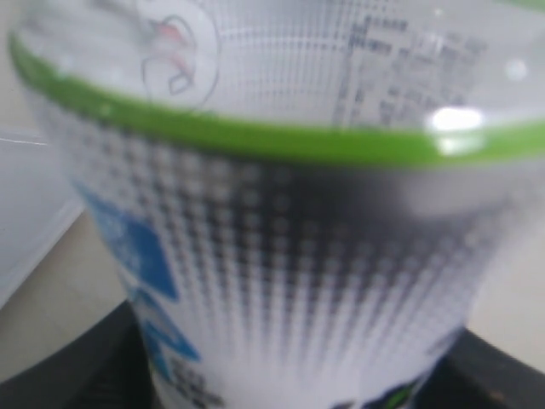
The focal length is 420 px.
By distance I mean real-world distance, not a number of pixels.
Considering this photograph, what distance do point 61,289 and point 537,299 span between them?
0.248 metres

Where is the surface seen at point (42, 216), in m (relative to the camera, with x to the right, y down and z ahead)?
(-0.141, 0.017, 0.260)

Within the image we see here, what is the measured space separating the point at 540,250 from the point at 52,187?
1.016 ft

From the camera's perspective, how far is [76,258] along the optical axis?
234 mm

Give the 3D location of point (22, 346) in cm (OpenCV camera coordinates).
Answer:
(-11.3, 7.2, 19.2)

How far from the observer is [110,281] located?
0.727 feet

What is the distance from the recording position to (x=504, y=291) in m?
0.227

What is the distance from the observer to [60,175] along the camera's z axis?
0.291 meters

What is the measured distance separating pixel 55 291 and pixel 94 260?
24mm

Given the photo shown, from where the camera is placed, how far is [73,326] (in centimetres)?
20.0

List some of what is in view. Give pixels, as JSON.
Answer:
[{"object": "label", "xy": [281, 214]}]

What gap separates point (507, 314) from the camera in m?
0.215

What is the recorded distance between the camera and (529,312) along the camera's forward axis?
8.52 inches

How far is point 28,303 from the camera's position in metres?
0.210

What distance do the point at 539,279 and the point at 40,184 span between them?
311 mm
